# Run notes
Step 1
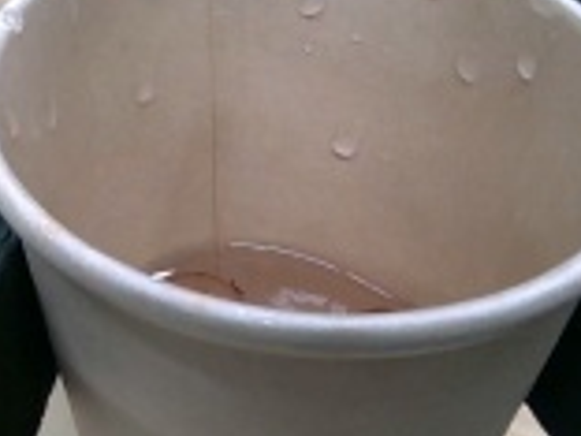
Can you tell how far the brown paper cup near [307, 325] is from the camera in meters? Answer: 0.057
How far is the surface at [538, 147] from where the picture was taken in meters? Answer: 0.096
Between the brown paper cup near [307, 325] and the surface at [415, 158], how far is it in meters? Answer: 0.066
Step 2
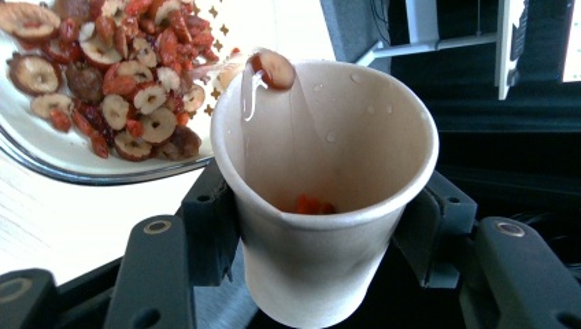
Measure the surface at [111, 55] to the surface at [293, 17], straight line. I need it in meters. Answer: 0.293
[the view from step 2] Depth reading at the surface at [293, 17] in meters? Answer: 0.370
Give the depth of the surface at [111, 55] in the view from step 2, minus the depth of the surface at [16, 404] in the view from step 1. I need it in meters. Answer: 0.045
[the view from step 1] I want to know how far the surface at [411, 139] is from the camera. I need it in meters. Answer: 0.118
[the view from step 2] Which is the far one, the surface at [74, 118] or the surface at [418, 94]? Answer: surface at [418, 94]
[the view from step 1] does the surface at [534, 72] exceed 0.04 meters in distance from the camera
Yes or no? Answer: yes
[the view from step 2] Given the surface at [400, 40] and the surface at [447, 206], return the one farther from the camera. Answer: surface at [400, 40]
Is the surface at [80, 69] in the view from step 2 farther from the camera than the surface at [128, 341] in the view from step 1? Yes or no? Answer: yes
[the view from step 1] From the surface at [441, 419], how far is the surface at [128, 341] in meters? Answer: 0.027
